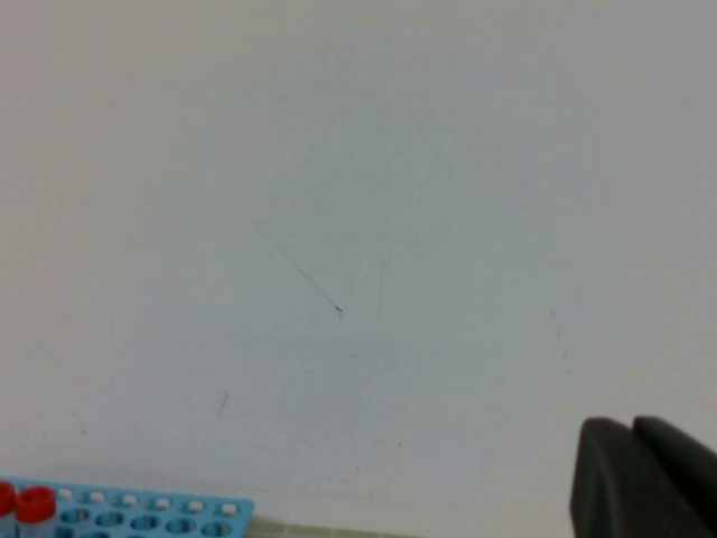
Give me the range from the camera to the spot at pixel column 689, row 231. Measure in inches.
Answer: approximately 20.7 inches
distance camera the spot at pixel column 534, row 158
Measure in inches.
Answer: approximately 20.8 inches
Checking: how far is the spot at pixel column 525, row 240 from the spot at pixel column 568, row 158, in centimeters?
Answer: approximately 7.1 centimeters
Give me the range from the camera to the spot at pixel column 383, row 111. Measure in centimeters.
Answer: approximately 53.8 centimeters
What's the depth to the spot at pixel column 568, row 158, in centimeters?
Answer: approximately 52.5 centimeters
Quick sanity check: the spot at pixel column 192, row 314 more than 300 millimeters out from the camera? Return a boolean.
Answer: true
